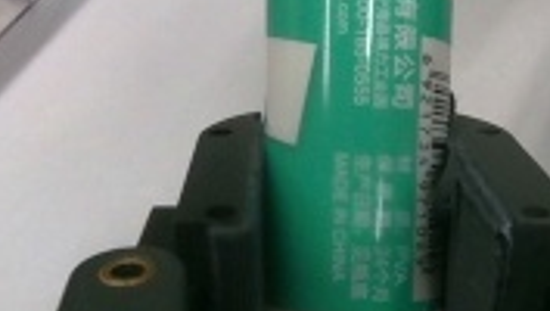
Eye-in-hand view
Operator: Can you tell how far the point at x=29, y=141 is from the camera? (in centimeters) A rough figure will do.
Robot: Roughly 24cm
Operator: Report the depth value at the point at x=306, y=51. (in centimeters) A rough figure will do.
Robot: Roughly 9cm
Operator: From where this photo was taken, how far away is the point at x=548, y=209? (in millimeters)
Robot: Roughly 79mm
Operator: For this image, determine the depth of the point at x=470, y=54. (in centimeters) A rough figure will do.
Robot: Roughly 21cm
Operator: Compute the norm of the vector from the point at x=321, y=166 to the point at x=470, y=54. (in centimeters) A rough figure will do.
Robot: Roughly 13cm
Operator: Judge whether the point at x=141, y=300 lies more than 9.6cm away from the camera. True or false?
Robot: False
